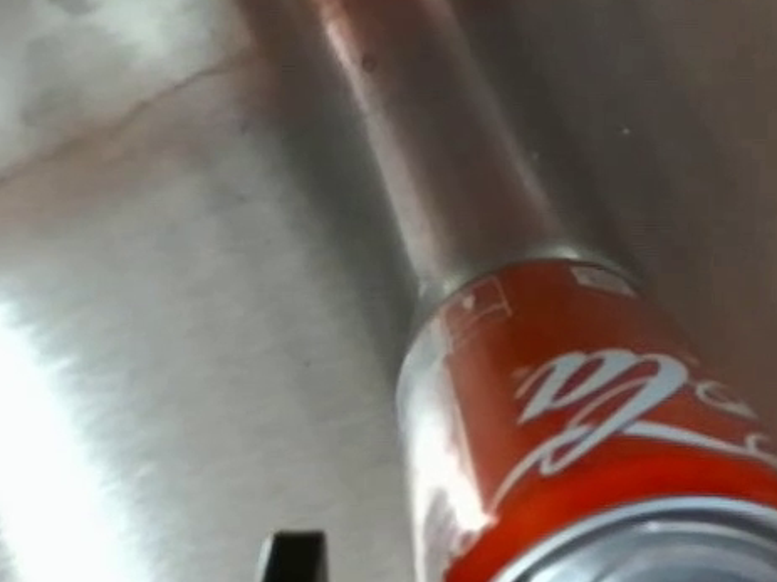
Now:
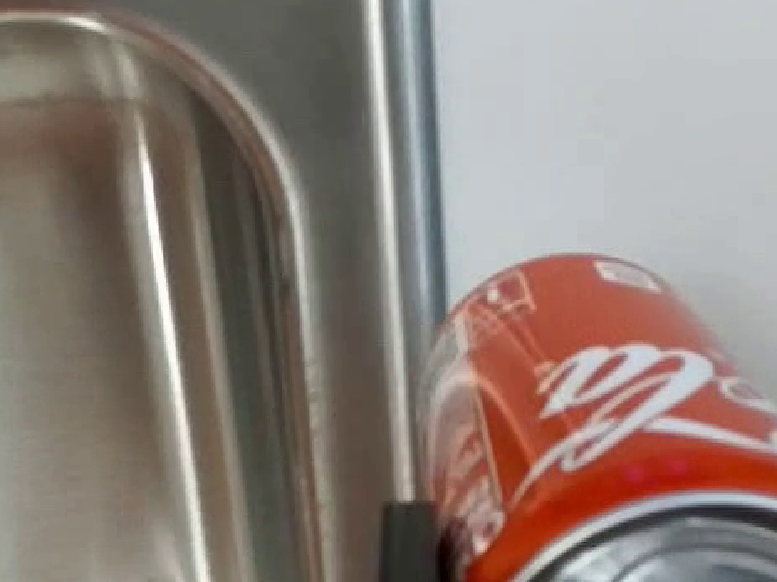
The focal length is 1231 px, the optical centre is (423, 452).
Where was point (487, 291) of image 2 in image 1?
moved
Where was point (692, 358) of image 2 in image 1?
moved
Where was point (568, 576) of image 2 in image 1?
moved
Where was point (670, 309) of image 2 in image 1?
moved
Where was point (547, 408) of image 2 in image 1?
moved
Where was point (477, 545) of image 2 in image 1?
moved
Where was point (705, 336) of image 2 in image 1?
moved
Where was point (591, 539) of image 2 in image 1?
moved
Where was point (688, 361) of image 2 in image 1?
moved
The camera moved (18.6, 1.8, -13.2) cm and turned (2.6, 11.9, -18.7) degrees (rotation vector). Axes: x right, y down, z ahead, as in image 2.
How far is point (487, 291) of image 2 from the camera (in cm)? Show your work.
Same point in image 1: it moved, so can't triangulate
Depth: about 20.9 cm
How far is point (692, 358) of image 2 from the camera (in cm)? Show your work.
Same point in image 1: it moved, so can't triangulate
Depth: about 16.8 cm
